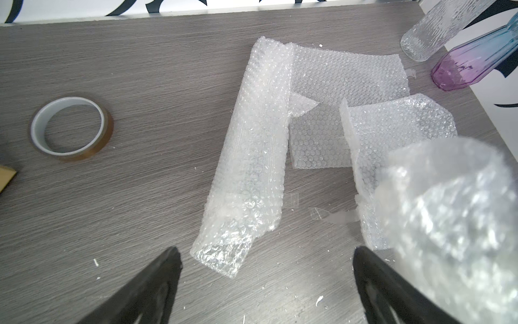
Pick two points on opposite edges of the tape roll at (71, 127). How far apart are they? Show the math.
Actual size ≈ 9.2 cm
Edges: (71, 96), (71, 160)
Size in pixels = 160 − 96 = 64 px
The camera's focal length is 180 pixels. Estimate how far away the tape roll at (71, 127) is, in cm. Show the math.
Distance from the camera = focal length × actual size / size in pixels = 180 × 9.2 / 64 = 25.9 cm
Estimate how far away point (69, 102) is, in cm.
26.4
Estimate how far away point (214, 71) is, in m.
0.34
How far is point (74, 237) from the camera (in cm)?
22.9
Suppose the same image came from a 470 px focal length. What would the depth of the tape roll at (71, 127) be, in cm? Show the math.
Distance from the camera = focal length × actual size / size in pixels = 470 × 9.2 / 64 = 67.6 cm
